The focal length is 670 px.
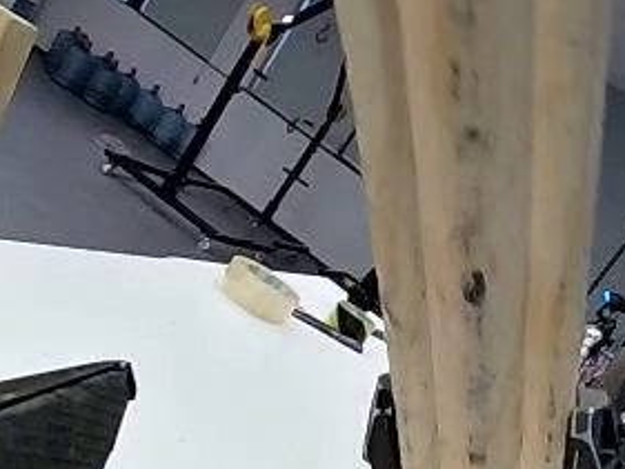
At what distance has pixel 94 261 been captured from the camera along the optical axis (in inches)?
31.64

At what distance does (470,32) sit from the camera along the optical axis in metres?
0.108

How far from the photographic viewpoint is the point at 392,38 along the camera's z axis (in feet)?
0.367

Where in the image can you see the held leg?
[470, 163]

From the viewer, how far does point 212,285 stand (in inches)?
38.57
